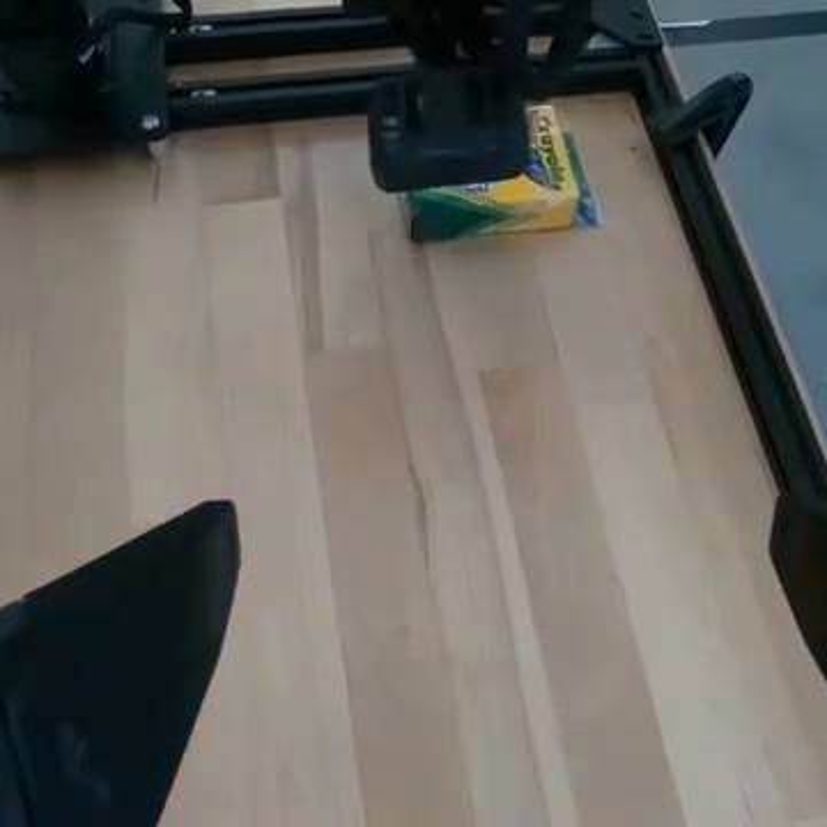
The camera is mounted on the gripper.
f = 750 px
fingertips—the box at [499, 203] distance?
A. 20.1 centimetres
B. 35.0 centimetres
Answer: B. 35.0 centimetres
